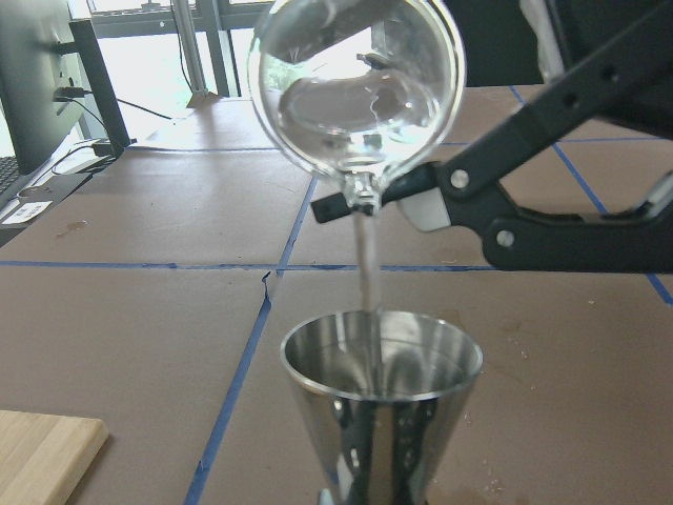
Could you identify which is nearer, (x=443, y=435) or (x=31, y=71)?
(x=443, y=435)

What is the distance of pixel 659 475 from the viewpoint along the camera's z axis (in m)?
0.33

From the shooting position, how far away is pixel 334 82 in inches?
5.26

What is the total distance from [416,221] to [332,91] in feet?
0.15

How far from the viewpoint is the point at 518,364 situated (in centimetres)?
41.9

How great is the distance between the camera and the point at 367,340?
0.622ft

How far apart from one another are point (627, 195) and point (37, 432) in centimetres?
72.2

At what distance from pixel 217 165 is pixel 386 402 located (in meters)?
0.79

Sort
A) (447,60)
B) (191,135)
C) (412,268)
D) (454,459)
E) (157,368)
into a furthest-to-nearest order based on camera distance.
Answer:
1. (191,135)
2. (412,268)
3. (157,368)
4. (454,459)
5. (447,60)

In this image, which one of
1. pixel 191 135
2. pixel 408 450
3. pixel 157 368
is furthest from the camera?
pixel 191 135

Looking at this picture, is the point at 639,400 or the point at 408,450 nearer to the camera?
the point at 408,450

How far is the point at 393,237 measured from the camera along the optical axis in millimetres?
615

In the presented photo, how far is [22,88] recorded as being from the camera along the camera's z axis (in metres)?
0.78

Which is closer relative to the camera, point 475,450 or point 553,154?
point 475,450

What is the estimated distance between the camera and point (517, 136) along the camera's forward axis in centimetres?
12.5

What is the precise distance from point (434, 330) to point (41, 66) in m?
0.96

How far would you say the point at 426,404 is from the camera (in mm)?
153

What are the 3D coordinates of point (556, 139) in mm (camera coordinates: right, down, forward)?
(55, -29, 123)

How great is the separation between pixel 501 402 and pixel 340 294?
20.0 centimetres

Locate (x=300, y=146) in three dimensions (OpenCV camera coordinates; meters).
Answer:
(-0.010, -0.031, 0.138)

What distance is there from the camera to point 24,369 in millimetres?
456

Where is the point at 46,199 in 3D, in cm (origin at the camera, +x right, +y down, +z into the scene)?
(-52.3, -10.1, 87.9)

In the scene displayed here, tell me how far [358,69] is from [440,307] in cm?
38.6
